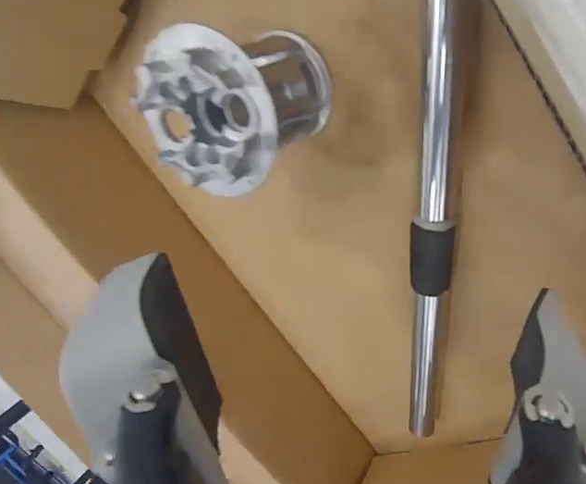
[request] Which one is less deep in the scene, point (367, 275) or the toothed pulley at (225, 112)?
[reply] the toothed pulley at (225, 112)
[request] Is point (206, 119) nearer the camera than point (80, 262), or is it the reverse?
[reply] point (206, 119)
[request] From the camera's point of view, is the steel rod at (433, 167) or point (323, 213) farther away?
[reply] point (323, 213)
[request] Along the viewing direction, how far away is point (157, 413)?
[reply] 8.6 cm
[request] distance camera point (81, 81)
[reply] 25.4 cm
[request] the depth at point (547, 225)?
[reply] 16.6 cm
